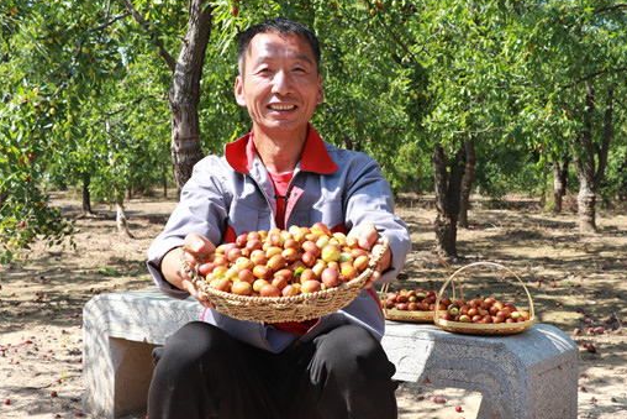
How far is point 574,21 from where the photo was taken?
26.5 ft

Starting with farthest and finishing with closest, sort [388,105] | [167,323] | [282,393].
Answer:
[388,105], [167,323], [282,393]

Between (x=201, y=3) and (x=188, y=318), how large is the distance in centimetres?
307

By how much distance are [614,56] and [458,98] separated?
2.11 meters

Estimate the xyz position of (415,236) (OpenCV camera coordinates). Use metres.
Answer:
(2.49, 0.66, 15.82)

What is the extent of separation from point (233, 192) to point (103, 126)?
36.1 ft

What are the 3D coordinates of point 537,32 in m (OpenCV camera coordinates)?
(2.78, -2.19, 7.90)

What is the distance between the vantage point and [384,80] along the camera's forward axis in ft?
38.4

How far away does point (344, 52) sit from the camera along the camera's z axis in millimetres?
9353

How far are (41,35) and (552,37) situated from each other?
584 cm

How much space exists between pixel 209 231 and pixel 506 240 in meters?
13.7

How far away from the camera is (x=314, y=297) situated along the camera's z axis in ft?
6.27

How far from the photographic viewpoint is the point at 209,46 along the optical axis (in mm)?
9315

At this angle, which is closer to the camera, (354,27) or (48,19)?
(48,19)

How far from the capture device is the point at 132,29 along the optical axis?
6.70m

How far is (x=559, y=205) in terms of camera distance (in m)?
22.9

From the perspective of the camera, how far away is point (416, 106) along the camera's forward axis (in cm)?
682

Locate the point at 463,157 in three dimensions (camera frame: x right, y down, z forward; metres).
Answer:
(2.63, -0.91, 11.26)

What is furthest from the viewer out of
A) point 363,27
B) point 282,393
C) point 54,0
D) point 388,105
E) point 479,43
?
point 388,105

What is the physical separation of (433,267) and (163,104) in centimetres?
550

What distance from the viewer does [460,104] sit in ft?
29.8

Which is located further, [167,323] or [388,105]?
[388,105]
